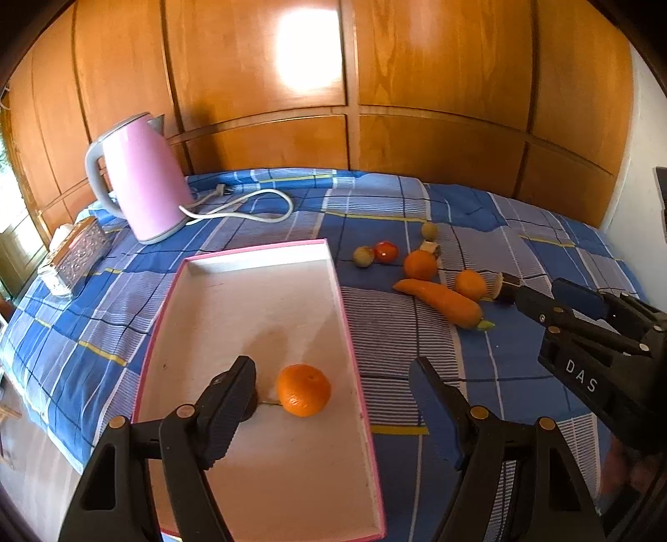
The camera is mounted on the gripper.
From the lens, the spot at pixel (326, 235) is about 14 in away.
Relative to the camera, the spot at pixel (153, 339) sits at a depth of 8 in.
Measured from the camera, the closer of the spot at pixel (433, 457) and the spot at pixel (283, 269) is the spot at pixel (433, 457).
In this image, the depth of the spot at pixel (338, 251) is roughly 13 in.
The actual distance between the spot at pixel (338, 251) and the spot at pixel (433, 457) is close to 10 in.
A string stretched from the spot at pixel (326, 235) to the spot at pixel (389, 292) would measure 5 in.
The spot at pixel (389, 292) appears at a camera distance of 11 in.
